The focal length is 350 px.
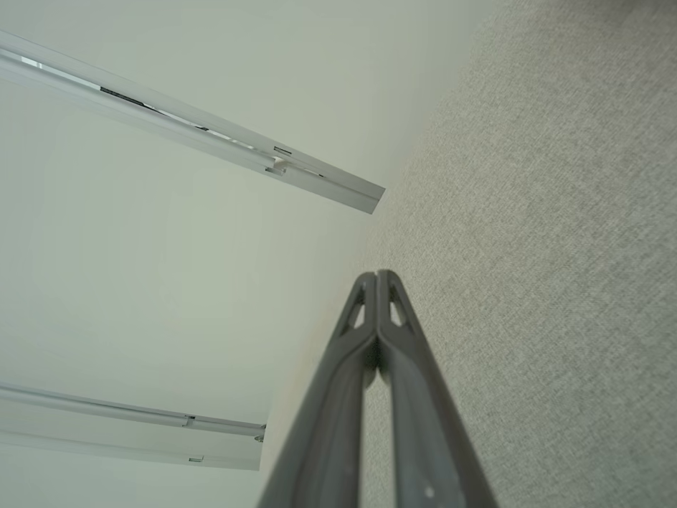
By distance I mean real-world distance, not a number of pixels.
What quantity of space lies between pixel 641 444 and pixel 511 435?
0.188ft

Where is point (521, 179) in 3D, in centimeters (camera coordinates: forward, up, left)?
(20.1, 4.4, -10.8)

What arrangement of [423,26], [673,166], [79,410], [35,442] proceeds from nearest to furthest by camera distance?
1. [673,166]
2. [423,26]
3. [35,442]
4. [79,410]

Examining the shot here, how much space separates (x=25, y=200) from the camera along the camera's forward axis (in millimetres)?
749

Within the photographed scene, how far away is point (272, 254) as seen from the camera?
867mm

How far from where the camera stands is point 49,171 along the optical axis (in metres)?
0.716

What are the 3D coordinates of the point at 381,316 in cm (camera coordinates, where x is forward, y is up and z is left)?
(8.5, -1.5, -1.0)

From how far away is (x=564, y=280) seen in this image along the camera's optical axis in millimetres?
157

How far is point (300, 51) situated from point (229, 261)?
494 millimetres

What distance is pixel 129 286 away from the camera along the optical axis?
0.905 metres

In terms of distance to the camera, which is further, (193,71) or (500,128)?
(193,71)

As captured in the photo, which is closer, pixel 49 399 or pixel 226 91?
pixel 226 91

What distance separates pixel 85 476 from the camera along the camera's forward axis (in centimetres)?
105.9

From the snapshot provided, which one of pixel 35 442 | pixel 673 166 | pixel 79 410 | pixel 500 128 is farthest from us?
pixel 79 410

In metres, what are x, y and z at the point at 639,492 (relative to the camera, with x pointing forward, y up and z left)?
(0.111, -0.083, -0.104)

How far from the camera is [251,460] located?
1244 millimetres

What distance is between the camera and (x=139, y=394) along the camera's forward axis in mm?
1168

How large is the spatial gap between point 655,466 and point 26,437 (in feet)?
4.872

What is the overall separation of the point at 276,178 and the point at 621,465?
0.713 m

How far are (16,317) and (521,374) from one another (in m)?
1.196

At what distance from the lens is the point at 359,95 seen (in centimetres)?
65.1

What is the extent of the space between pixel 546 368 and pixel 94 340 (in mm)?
1161

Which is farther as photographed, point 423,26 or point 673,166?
point 423,26
